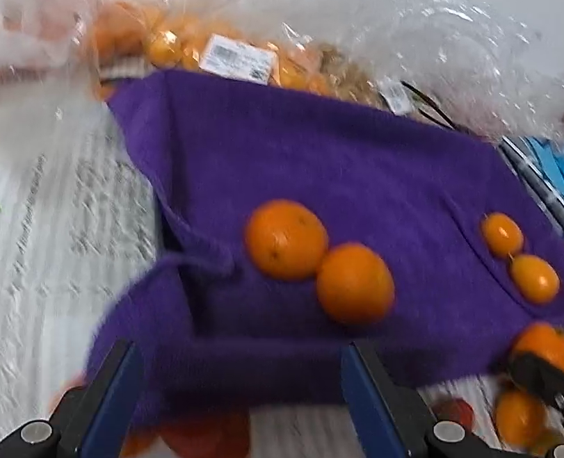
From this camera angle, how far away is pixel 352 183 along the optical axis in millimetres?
305

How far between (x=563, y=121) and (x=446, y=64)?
248 mm

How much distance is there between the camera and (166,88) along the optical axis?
0.838 ft

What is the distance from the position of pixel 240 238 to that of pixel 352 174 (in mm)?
121

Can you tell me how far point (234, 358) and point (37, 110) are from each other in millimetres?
218

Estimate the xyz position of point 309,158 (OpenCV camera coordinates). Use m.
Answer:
(0.020, -0.051, 0.306)

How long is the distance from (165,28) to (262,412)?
0.31 metres

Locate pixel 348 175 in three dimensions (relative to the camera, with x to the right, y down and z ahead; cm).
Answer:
(4.9, -3.9, 31.0)

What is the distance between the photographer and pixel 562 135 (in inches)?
20.03

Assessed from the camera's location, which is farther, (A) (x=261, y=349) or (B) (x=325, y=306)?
(B) (x=325, y=306)

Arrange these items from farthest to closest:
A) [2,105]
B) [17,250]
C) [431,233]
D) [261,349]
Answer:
[431,233] > [2,105] > [17,250] > [261,349]

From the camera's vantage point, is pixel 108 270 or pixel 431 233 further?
pixel 431 233

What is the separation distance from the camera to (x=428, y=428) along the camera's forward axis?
0.08 meters

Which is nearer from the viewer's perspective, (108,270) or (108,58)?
(108,270)

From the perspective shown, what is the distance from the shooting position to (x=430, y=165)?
0.36 metres

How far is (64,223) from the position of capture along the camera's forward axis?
19.7 centimetres

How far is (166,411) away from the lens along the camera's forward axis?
147 millimetres

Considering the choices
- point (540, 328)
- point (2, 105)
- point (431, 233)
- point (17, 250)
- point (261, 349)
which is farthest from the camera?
point (431, 233)

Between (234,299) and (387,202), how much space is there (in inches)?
6.03

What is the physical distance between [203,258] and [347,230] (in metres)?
0.11

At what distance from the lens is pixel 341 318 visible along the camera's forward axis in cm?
19.6

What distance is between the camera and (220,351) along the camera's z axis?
0.14 meters

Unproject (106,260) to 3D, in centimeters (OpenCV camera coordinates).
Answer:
(-8.4, 1.5, 19.2)
